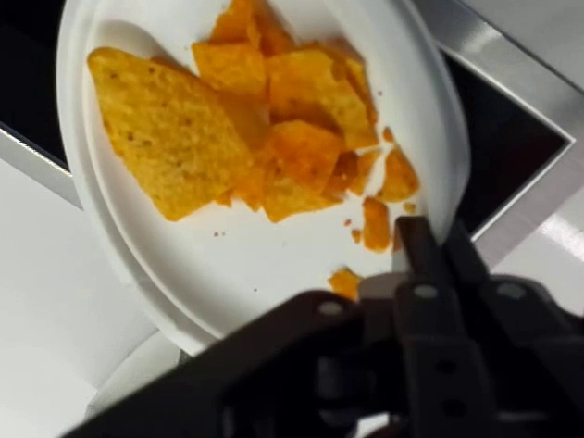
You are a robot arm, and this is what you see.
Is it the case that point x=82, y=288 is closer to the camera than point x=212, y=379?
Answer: nope
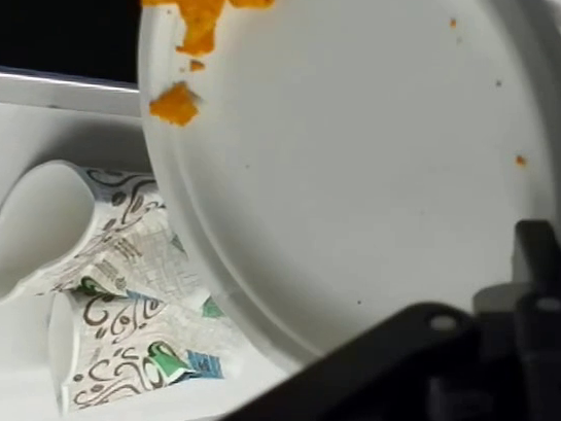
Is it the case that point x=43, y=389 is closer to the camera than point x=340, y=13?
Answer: nope
